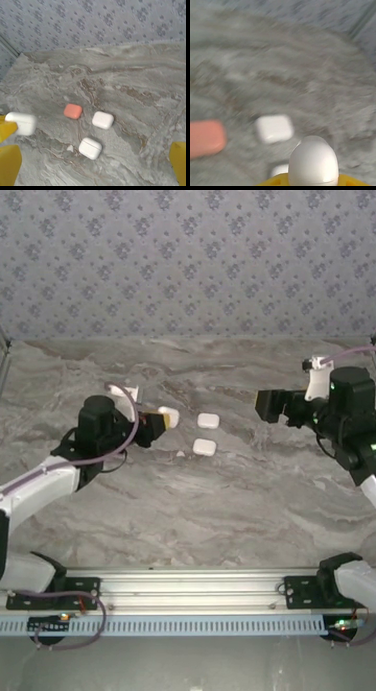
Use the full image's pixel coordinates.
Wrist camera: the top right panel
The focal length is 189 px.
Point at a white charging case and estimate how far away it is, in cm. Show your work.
Position in the image: (313, 166)
Endpoints: (289, 183), (337, 183)
Size in pixels = 337 − 289 = 48 px
Real size ≈ 1.8 cm
Depth = focal length × real size / size in pixels = 189 × 1.8 / 48 = 7.1 cm
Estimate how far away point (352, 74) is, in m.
0.576
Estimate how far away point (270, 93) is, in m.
0.355
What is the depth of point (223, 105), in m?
0.288
